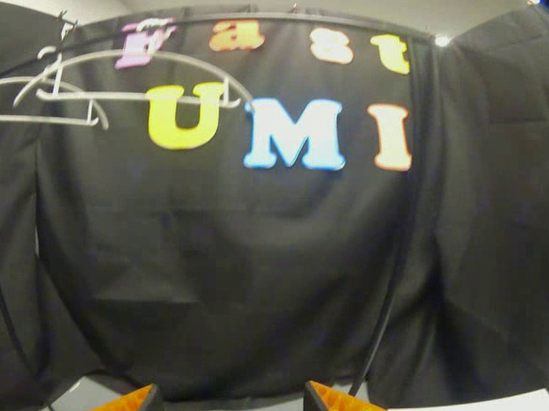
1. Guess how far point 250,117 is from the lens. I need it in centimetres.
102.9
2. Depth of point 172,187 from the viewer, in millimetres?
1004
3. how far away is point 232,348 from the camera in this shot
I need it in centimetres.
101.3
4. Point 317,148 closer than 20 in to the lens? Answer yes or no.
no
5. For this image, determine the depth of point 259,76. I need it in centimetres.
103.8
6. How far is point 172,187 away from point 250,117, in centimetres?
40.1
